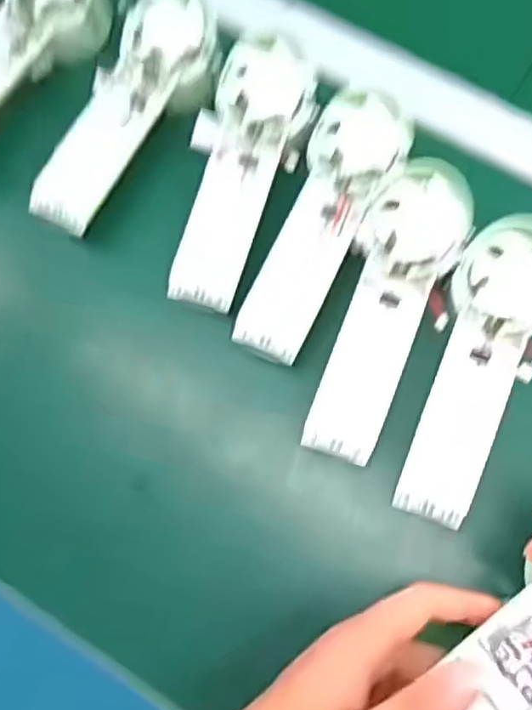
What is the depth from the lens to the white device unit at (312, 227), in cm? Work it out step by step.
Edges: (384, 94), (256, 352)
Actual size across the line of sight ≈ 17.8 cm
Apparent size = √((384 - 256)² + (352 - 94)²) = 288 px
Focal length ≈ 650 px
Depth = focal length · actual size / apparent size = 650 · 17.8 / 288 = 40.2 cm
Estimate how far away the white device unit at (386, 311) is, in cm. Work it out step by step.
Edges: (446, 162), (317, 450)
Actual size across the line of sight ≈ 19.0 cm
Apparent size = √((446 - 317)² + (450 - 162)²) = 316 px
Depth = focal length · actual size / apparent size = 650 · 19.0 / 316 = 39.1 cm
